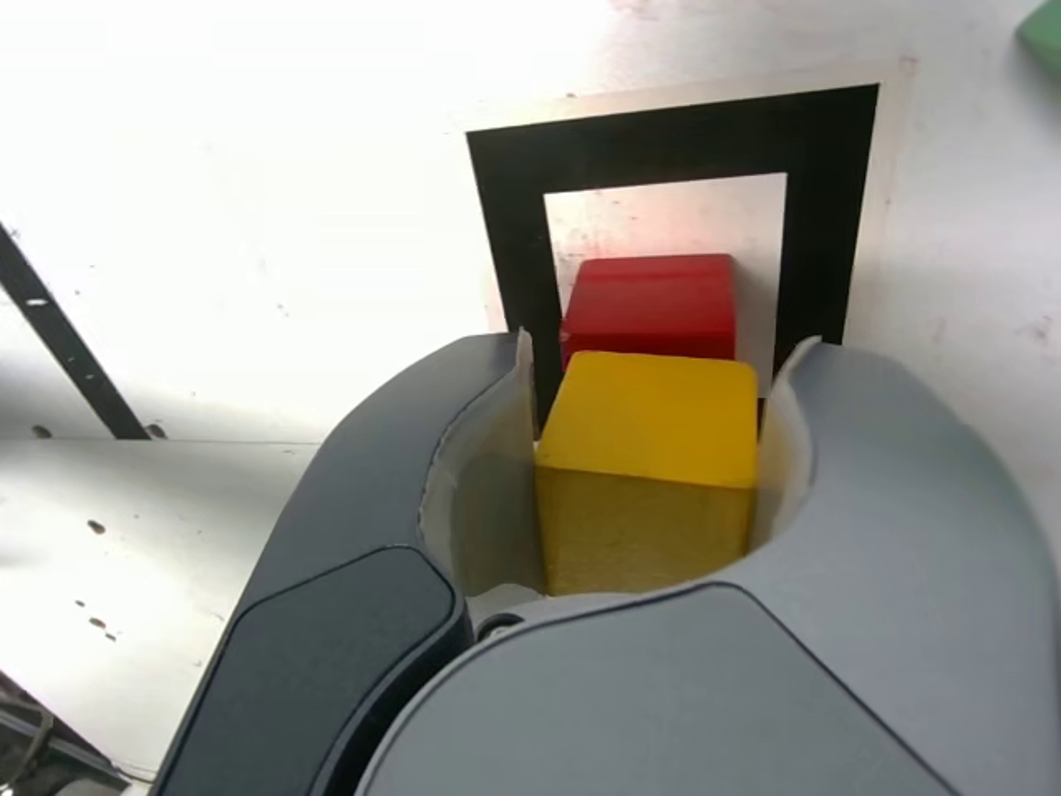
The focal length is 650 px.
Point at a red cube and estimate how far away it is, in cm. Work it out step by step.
Location: (649, 305)
Edges: (568, 309), (737, 306)
Size in the image = sqrt((737 - 568)^2 + (309 - 306)^2) = 169 px
Actual size: about 4.1 cm
Distance from the camera = focal length * actual size / size in the image = 650 * 4.1 / 169 = 15.8 cm
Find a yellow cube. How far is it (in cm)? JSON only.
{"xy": [655, 448], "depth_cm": 11.8}
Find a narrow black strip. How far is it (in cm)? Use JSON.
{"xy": [58, 340], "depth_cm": 24.9}
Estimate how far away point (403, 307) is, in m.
0.206
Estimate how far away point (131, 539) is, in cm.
33.3
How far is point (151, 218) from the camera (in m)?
0.204
